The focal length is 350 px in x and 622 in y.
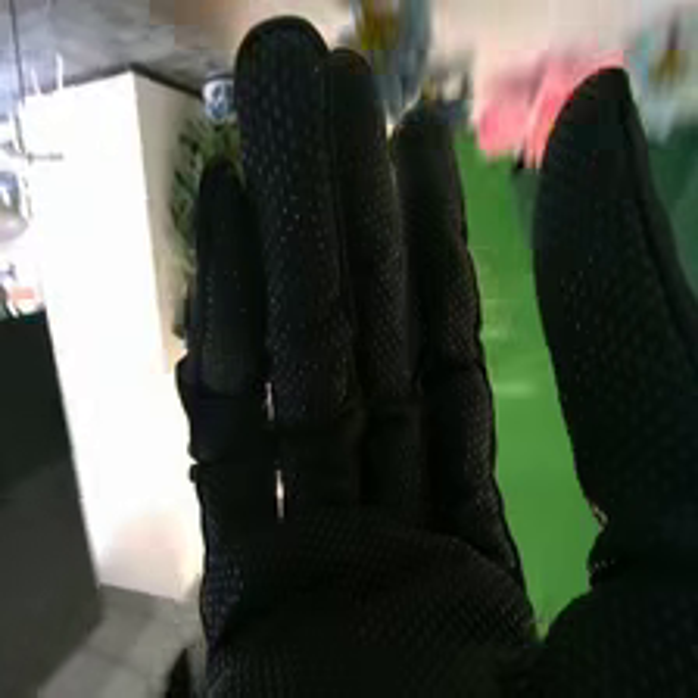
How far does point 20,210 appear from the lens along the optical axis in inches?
97.93

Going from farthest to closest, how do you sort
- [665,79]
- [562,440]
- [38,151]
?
[38,151]
[562,440]
[665,79]

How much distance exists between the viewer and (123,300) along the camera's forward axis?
246.3cm

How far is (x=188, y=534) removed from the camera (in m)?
2.64

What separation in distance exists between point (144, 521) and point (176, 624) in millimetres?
558

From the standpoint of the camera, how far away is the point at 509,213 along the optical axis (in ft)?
4.05

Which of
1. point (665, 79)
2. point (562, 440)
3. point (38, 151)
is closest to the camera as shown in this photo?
point (665, 79)

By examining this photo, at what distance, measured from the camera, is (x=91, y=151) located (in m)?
2.38

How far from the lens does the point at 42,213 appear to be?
247.2 centimetres

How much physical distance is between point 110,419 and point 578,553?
2925mm

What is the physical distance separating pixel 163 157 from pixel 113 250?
0.50m

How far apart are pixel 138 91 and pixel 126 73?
9.2cm

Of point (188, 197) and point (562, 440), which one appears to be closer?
point (562, 440)

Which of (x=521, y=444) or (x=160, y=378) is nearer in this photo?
(x=521, y=444)

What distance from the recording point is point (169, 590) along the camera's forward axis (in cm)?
269.4

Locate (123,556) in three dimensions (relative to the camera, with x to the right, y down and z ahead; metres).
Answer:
(-1.771, 0.911, 2.696)

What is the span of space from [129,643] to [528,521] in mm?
2849

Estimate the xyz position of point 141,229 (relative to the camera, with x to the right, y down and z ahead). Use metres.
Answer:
(-1.442, -0.454, 2.395)

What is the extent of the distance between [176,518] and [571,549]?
2.52 metres

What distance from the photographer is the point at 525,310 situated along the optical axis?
1287 millimetres

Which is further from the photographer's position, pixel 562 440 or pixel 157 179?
pixel 157 179

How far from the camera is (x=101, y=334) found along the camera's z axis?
251.1 cm

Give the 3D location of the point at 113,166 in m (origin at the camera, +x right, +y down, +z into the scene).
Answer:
(-1.620, -0.688, 2.370)
